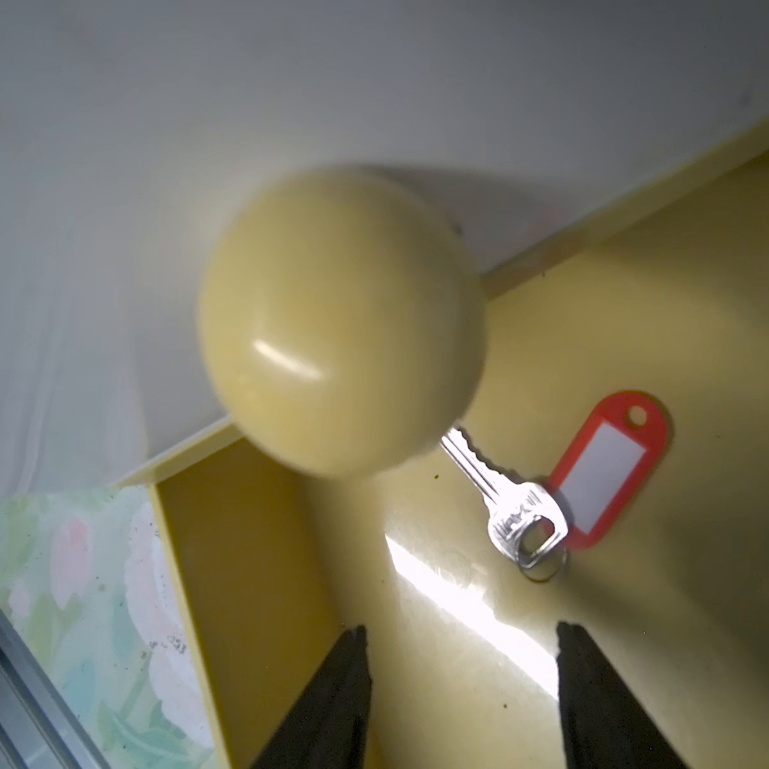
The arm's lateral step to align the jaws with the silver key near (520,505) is 2.1 cm to the right.
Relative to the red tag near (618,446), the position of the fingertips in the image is lower.
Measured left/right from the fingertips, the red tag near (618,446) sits 5.0 cm to the right.
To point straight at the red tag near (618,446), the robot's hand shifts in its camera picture up.
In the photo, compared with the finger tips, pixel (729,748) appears lower.
